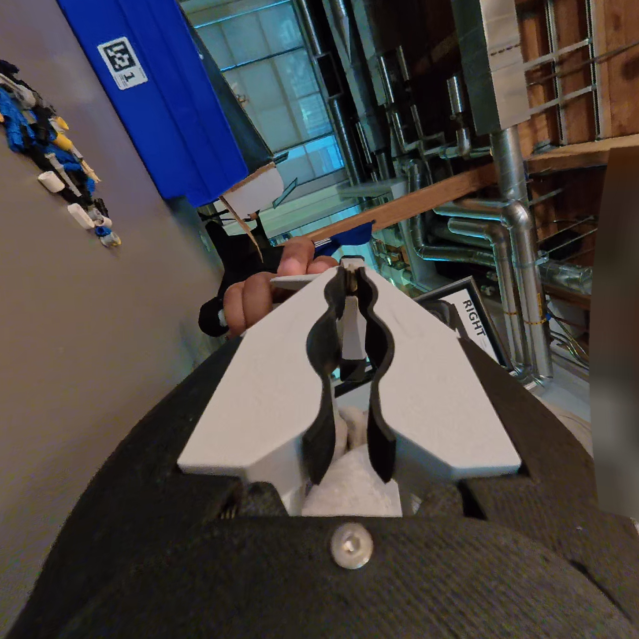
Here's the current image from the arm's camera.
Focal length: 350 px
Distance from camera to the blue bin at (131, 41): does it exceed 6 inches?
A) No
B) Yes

B

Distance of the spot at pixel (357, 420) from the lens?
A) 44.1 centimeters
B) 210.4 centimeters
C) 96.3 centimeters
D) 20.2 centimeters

A

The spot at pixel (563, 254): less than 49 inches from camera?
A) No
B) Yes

A

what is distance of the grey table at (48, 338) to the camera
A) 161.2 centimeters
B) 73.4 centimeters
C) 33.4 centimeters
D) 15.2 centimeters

D

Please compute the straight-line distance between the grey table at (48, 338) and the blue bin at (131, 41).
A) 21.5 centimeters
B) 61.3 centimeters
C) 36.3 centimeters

C

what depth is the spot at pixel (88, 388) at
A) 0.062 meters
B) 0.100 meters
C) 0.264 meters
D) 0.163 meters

D

